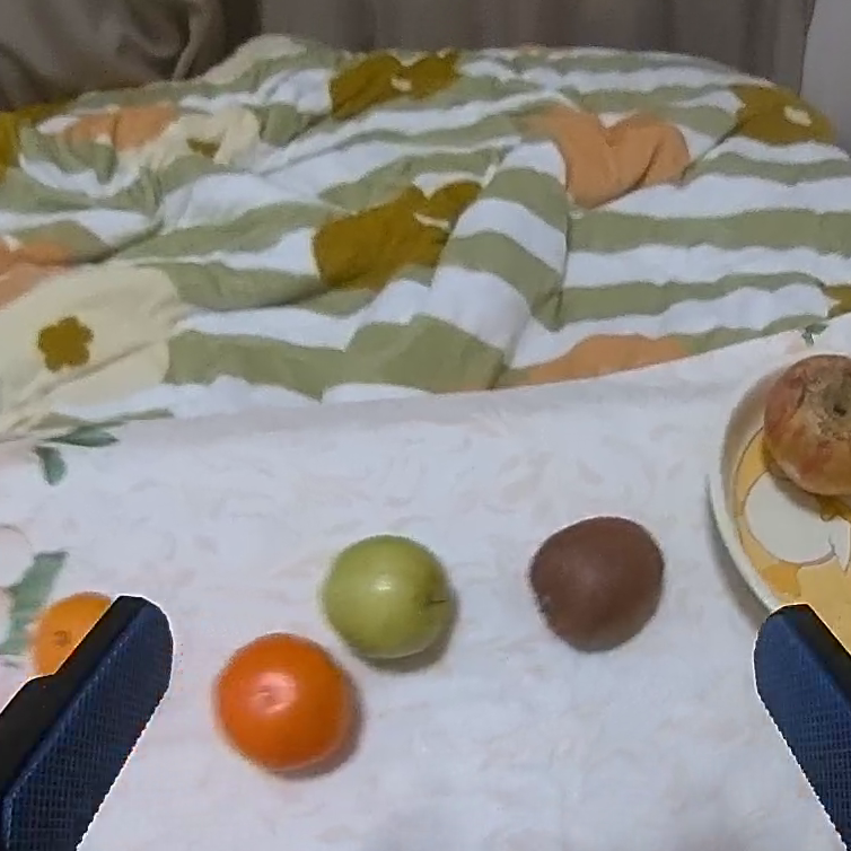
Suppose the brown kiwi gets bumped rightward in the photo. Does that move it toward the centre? No
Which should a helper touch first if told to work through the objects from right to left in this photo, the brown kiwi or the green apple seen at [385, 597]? The brown kiwi
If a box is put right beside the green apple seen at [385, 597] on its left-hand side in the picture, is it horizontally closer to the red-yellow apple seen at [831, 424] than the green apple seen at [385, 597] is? No
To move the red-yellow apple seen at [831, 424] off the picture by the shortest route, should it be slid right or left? Right
